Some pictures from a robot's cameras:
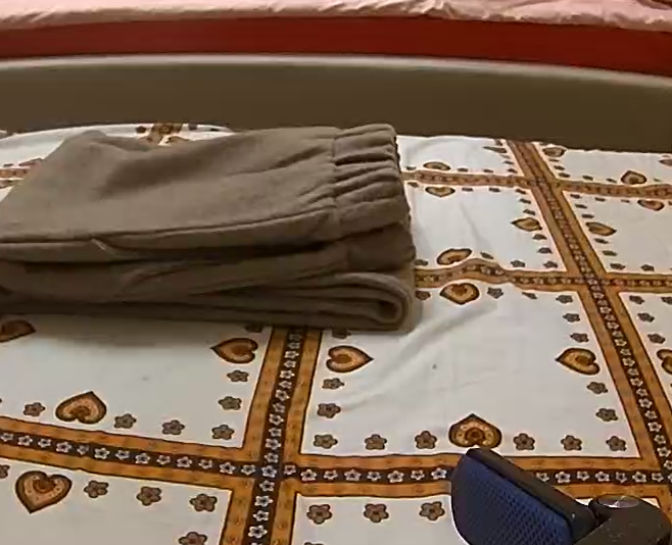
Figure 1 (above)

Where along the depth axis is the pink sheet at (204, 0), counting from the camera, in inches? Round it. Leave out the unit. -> 54
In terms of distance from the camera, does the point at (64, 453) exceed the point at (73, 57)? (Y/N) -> N.
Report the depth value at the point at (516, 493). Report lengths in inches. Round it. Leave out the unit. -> 4
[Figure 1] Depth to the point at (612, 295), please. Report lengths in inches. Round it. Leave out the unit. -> 20
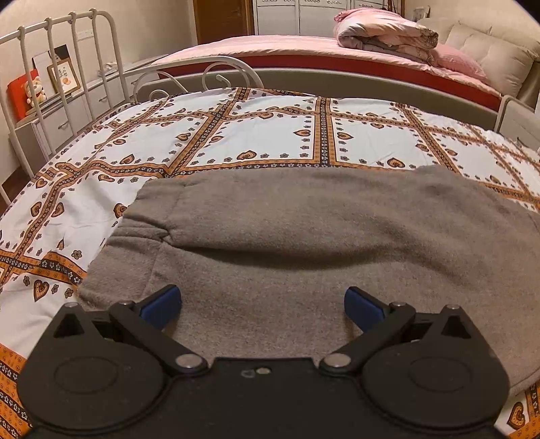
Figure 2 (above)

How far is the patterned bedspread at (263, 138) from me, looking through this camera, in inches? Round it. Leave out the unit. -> 14
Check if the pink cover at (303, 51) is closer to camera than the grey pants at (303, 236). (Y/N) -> N.
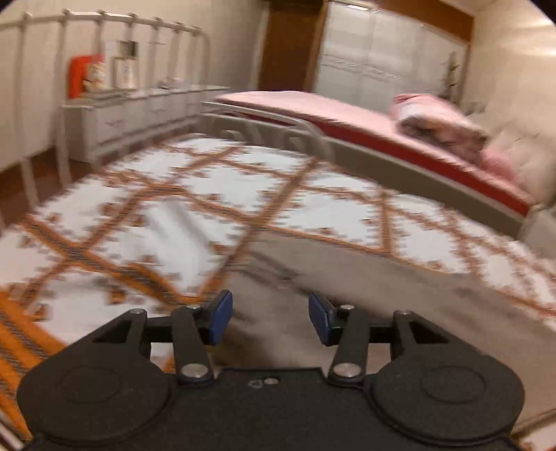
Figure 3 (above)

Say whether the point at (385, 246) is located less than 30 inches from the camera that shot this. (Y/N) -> Y.
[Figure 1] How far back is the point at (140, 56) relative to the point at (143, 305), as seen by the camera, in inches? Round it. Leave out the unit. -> 33
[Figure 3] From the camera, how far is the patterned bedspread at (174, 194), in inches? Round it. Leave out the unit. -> 16
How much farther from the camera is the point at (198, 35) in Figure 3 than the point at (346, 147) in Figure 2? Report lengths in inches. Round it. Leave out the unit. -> 70
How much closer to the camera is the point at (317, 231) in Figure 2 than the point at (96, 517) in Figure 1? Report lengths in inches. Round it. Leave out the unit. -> 5
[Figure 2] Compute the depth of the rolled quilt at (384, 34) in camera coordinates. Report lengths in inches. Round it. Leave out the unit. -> 33
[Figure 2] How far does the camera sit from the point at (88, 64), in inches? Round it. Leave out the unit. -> 59
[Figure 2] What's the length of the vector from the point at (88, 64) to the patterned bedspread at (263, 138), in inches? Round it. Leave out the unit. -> 94
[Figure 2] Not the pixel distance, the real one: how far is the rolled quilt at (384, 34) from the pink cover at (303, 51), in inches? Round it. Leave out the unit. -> 18
